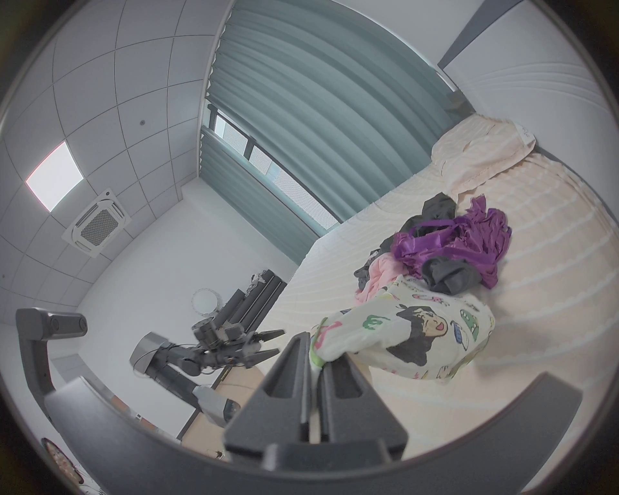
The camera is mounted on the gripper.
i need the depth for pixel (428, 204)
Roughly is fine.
23 inches.

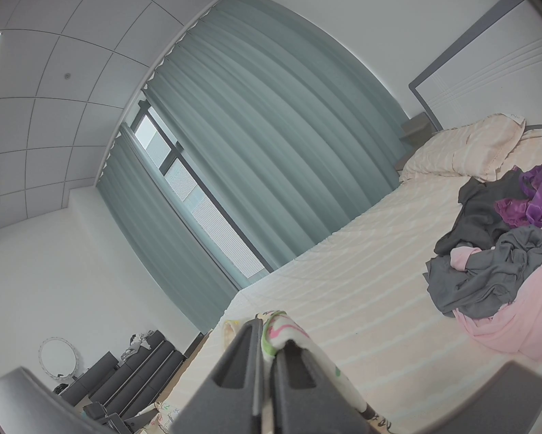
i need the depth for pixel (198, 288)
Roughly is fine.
77 inches.

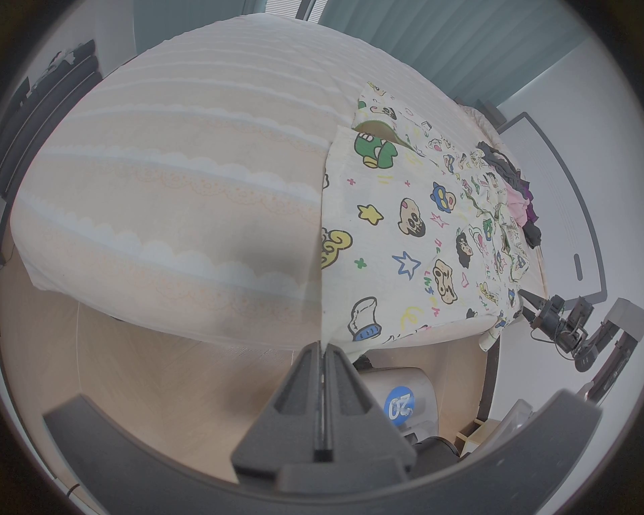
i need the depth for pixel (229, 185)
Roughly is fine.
5 inches.

